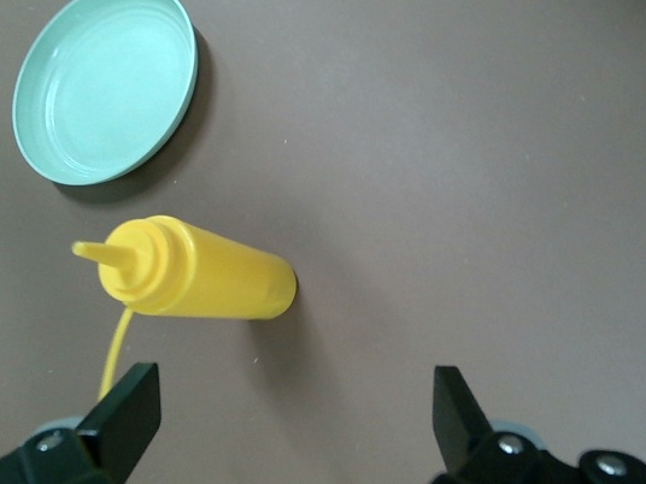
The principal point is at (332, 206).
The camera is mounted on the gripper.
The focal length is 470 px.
Determine the 3D coordinates of the yellow squeeze bottle in the camera frame, defined as x right, y down, z forward, and express them in cm.
-7.3, 2.6, 20.3
